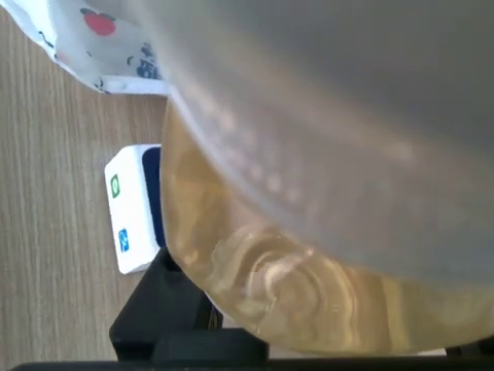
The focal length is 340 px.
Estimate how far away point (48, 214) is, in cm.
26.1
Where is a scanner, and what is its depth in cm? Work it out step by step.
Position in the image: (130, 223)
Opposite edges: (131, 145), (137, 271)
Apparent size = √((137 - 131)² + (271 - 145)²) = 126 px
Actual size ≈ 9.7 cm
Depth = focal length · actual size / apparent size = 340 · 9.7 / 126 = 26.2 cm
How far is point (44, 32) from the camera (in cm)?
24.8
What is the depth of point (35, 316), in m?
0.236
